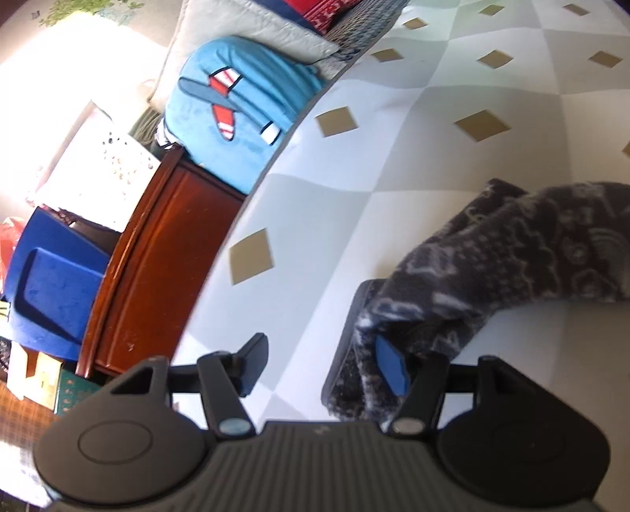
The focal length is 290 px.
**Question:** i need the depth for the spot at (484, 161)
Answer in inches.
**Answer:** 8.0

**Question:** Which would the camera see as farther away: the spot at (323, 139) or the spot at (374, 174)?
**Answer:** spot at (323, 139)

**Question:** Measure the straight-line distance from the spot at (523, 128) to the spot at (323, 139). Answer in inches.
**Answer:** 8.6

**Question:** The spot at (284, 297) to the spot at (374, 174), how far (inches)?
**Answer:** 5.5

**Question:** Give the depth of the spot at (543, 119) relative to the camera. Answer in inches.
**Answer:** 7.7

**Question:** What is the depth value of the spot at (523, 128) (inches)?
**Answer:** 7.9

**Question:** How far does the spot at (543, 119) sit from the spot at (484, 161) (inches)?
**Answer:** 4.0

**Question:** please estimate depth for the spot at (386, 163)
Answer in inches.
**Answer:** 10.4

